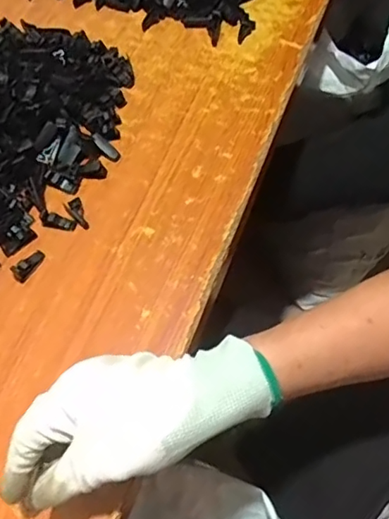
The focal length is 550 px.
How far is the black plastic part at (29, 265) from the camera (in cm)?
46.5
